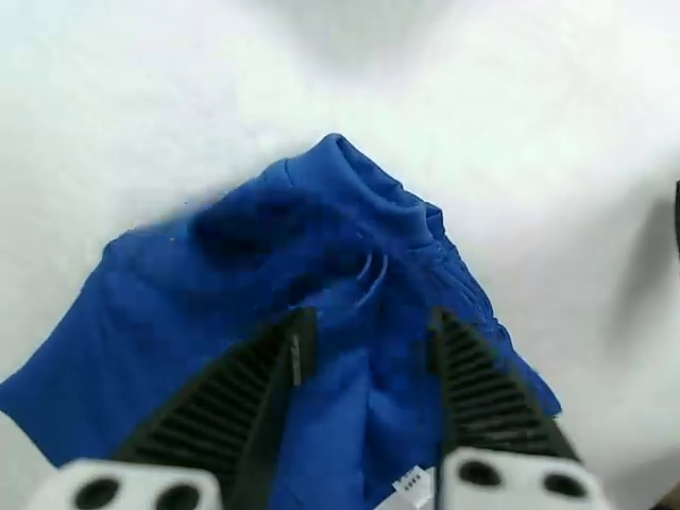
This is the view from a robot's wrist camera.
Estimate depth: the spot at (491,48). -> 165 millimetres
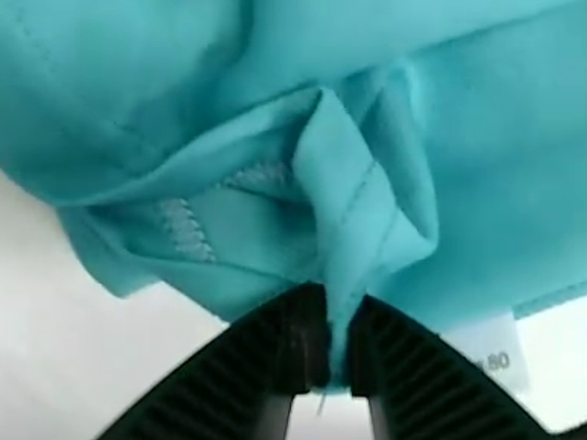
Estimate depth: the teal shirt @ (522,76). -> 131 millimetres
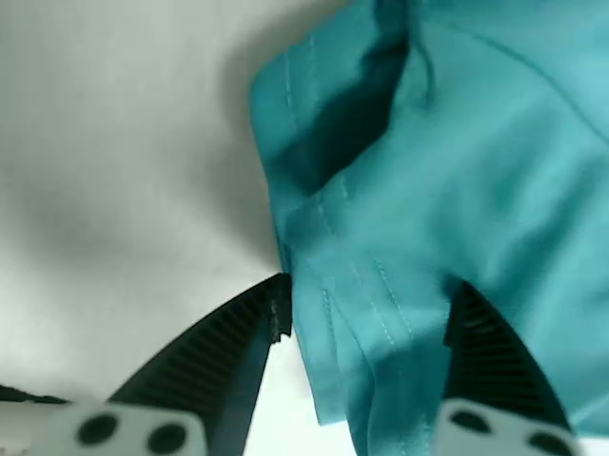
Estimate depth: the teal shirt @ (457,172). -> 107 millimetres
